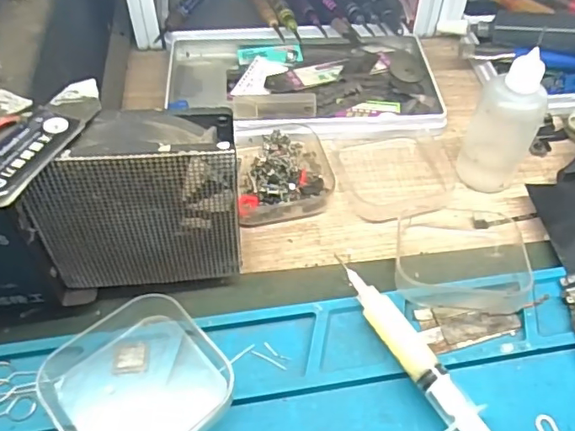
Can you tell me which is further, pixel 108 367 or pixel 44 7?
pixel 44 7

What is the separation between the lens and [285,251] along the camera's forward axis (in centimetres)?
27.9

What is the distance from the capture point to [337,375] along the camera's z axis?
22.8cm

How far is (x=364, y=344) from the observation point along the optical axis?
9.33 inches

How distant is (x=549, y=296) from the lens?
0.833 ft

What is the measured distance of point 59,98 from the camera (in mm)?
208

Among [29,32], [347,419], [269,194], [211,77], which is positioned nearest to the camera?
[347,419]

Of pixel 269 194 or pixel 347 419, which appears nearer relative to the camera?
pixel 347 419

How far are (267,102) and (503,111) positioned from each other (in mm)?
143

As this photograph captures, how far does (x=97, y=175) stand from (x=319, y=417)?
130mm

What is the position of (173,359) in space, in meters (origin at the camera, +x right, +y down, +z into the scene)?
(-0.049, 0.062, 0.232)

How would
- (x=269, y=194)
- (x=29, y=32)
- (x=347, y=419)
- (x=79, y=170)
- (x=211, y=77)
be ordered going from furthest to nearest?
(x=211, y=77), (x=269, y=194), (x=29, y=32), (x=347, y=419), (x=79, y=170)

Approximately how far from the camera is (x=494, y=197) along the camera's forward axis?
304mm

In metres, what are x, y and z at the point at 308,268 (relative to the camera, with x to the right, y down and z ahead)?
(0.011, 0.027, 0.273)

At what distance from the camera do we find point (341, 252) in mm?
279

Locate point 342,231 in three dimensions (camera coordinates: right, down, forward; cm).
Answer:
(3.0, 0.8, 28.8)

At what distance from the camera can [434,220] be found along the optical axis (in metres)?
0.290

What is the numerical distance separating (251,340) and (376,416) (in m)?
0.064

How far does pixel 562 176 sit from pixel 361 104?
5.12 inches

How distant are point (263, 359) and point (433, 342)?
78mm

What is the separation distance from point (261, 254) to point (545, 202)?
158 mm

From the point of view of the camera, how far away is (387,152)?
1.067 feet

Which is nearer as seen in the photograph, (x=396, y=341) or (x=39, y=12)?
(x=396, y=341)
